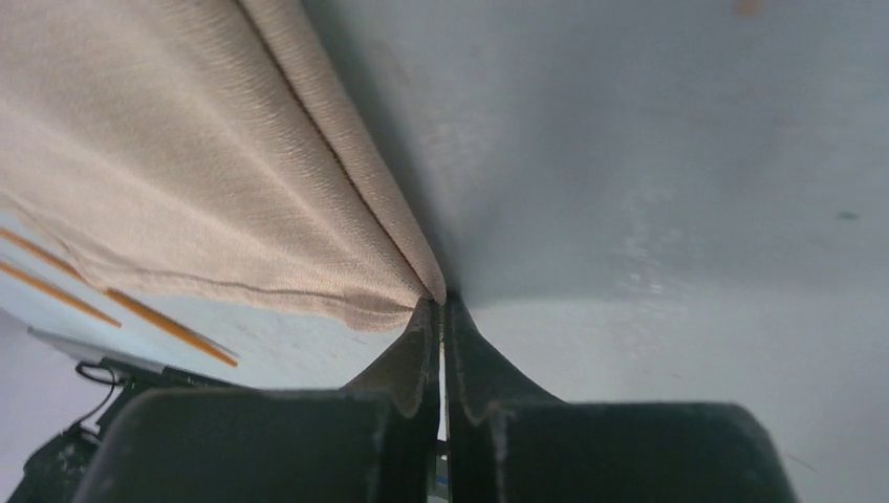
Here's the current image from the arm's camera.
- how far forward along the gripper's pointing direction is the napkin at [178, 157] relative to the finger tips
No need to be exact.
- 3 cm.
